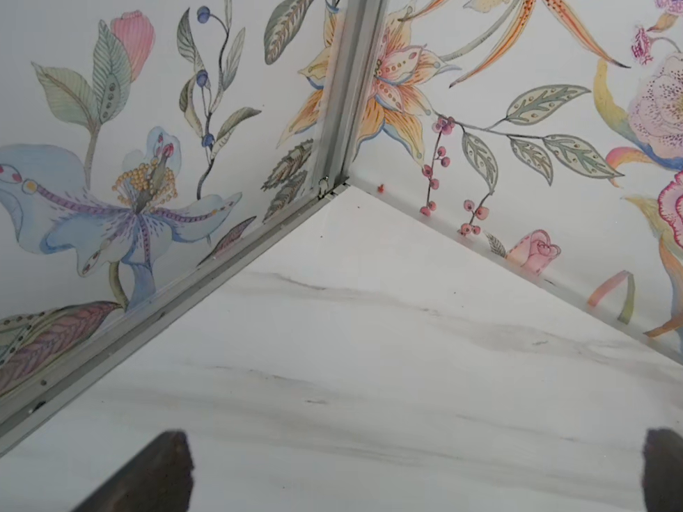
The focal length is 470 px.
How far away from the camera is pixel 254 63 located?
0.424 metres

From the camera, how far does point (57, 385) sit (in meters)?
0.401

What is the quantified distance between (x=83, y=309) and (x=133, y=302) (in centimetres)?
4.5

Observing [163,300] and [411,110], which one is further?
[411,110]

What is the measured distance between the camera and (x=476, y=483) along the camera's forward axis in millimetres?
335

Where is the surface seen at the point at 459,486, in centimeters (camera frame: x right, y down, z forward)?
(8.3, 14.6, 33.1)

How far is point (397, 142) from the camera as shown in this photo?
57.6 centimetres

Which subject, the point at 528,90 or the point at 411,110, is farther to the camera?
the point at 411,110

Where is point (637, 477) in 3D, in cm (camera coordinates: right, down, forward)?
(23.4, 16.3, 35.6)

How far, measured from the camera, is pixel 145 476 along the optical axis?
3.62 inches

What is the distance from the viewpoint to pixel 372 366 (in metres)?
0.389

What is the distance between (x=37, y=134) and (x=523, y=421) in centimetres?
38.8

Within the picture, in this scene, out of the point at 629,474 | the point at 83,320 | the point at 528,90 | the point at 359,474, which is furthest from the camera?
the point at 528,90

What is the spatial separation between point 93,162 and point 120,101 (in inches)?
1.73

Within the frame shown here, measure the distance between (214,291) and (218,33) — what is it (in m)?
0.195

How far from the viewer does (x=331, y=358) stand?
0.388 m

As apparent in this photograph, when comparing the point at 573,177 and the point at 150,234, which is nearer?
the point at 150,234

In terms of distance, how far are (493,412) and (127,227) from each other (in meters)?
0.324

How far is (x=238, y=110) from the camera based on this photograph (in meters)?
0.439

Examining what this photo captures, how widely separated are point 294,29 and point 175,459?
41.7 cm

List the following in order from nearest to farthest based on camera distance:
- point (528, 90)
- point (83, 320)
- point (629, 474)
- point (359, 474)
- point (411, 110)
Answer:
point (359, 474) < point (629, 474) < point (83, 320) < point (528, 90) < point (411, 110)

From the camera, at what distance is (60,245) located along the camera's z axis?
14.45 inches

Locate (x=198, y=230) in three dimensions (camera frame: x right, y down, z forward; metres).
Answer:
(-0.132, -0.026, 0.482)
